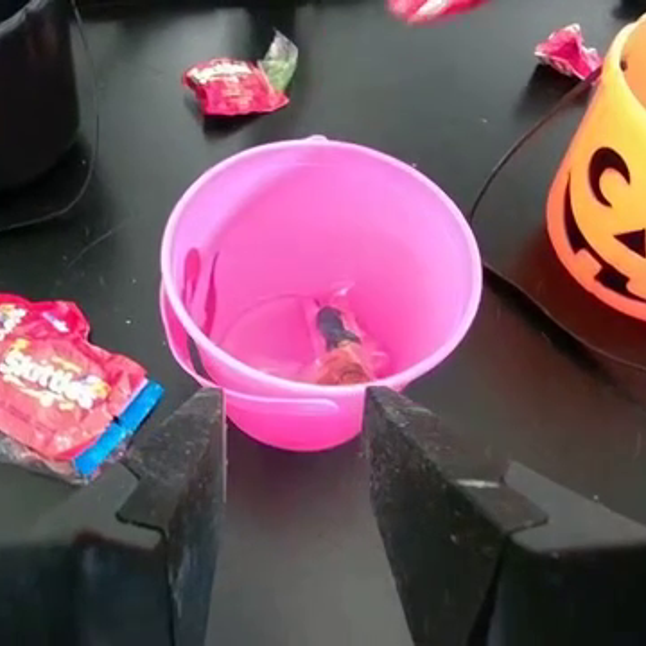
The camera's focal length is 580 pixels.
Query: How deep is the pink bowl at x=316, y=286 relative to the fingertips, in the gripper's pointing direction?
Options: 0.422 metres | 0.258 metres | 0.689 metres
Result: 0.258 metres
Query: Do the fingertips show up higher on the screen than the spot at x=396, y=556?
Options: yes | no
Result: yes
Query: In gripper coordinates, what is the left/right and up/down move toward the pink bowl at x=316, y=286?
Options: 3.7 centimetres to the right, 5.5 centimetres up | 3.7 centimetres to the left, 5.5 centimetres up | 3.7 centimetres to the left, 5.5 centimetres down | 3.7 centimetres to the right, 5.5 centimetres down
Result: 3.7 centimetres to the right, 5.5 centimetres down
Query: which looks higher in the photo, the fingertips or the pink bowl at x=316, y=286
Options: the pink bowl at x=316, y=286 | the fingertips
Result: the pink bowl at x=316, y=286
